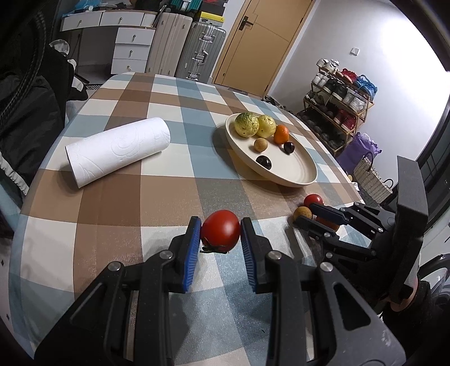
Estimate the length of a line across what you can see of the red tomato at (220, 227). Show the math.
Physical span ≈ 3.0 cm
Endpoints: (219, 253), (221, 209)
Span in pixels = √((221 − 219)² + (253 − 209)²) = 44 px
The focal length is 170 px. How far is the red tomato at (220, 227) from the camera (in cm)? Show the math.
Depth = focal length × physical span ÷ span in pixels = 170 × 3.0 ÷ 44 = 11.6 cm
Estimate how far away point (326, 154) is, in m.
0.48
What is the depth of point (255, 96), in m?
2.34
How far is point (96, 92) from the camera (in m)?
0.26
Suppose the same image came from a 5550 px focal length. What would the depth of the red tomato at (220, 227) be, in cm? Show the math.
Depth = focal length × physical span ÷ span in pixels = 5550 × 3.0 ÷ 44 = 378.4 cm
